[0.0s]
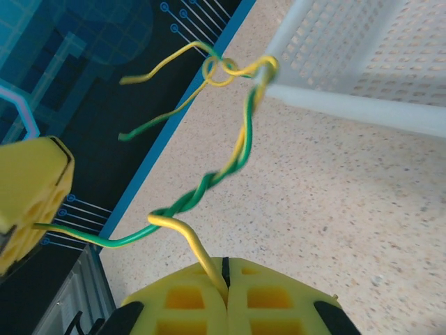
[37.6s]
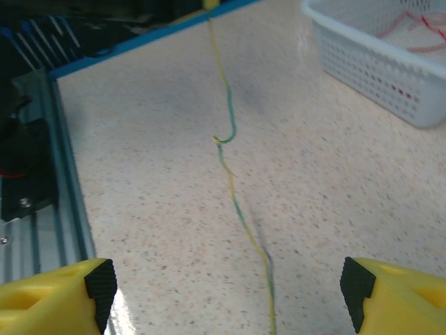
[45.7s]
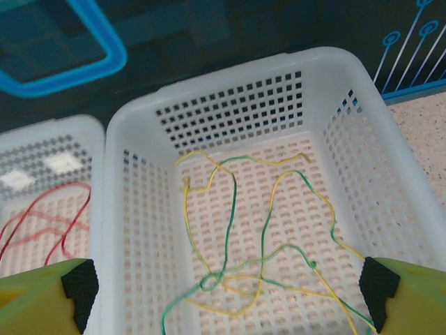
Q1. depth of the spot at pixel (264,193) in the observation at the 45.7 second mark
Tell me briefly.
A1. Around 32.7 cm.

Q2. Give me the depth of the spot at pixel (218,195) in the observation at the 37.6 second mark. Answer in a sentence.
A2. The camera is 33.0 cm from the spot at pixel (218,195) in the observation at the 37.6 second mark.

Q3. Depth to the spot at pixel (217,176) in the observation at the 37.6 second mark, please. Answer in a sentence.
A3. The camera is 34.8 cm from the spot at pixel (217,176) in the observation at the 37.6 second mark.

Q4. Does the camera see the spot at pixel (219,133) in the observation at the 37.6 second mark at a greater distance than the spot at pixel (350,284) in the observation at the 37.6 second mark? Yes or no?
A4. Yes.

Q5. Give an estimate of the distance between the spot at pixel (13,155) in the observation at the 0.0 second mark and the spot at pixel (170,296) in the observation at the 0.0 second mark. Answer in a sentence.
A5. The distance is about 9.1 cm.

